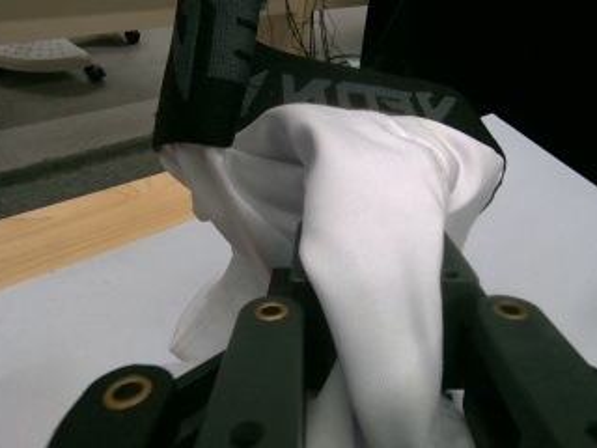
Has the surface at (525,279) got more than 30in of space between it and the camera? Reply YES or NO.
NO

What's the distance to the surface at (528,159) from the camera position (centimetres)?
Estimated at 52.7cm.

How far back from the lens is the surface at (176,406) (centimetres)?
It's about 6.5cm away.

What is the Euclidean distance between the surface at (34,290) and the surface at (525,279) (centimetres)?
About 43.4cm apart.

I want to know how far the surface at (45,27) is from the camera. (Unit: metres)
It's about 1.113m away.

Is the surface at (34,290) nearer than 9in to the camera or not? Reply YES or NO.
NO

